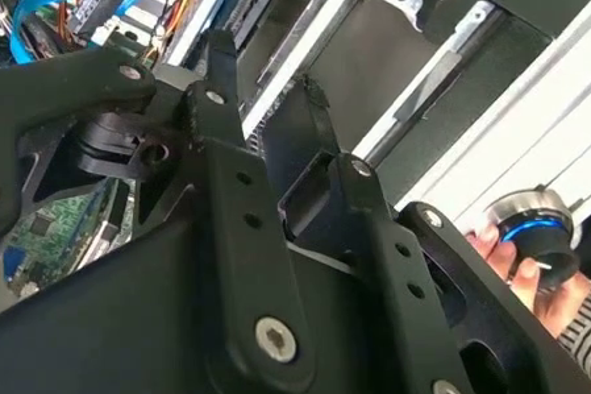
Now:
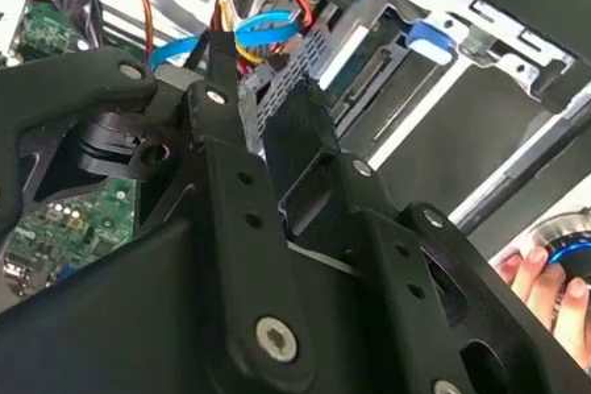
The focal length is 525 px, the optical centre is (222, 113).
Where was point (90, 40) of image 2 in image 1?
out of view
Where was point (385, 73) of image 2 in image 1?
[259, 4]
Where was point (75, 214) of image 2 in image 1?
hidden
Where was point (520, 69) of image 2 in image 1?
out of view
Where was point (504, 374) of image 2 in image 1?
on the gripper
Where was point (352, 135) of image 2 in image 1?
hidden
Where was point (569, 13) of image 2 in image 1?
out of view
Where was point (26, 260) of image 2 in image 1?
out of view
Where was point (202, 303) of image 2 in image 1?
on the gripper
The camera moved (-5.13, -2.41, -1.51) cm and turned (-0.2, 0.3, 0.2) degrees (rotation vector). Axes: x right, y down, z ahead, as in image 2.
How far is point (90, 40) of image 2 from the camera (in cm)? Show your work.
Match in image 1: out of view, so can't triangulate
Depth ≈ 27.5 cm
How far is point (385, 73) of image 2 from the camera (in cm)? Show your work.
Match in image 1: (259, 4)
Lens distortion: small
Corrected for the turn = (259, 4) rotated by (0.2, -0.3, -0.2) degrees = (256, 2)
Parallax in x = 256 − 385 = -129 px
Pixels from centre = 256 − 222 = 34 px
Depth = (focal length × move right − pixels from centre × move ahead) ÷ parallax = (525 × (-5.13) − 34 × (-1.51)) ÷ (-129) = (-2693.25 − (-51.34)) ÷ (-129) = -2641.91 ÷ (-129) = 20.5 cm
